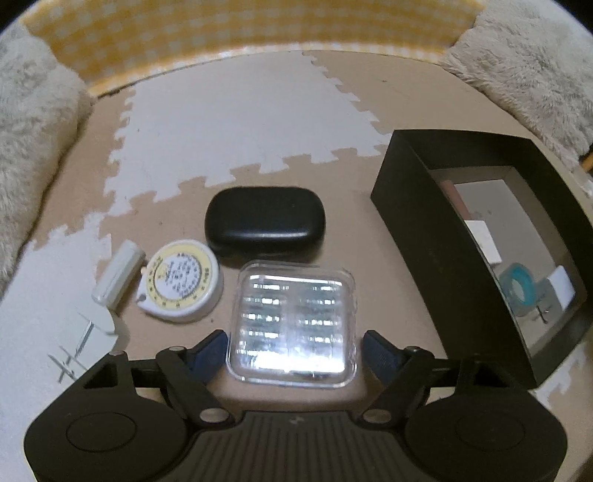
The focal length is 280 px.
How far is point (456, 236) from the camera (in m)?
0.133
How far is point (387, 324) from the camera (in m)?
0.173
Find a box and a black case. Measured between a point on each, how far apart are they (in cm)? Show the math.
Box: pixel (474, 320), depth ≈ 13.2 cm
Black case: pixel (252, 221), depth ≈ 16.7 cm
Difference in the image plane ≈ 14.1 cm
Depth difference = 16.7 − 13.2 = 3.5 cm
Distance = √(difference in the image plane² + depth difference²) = √(14.1² + 3.5²) = 14.5 cm
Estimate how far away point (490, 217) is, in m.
0.220
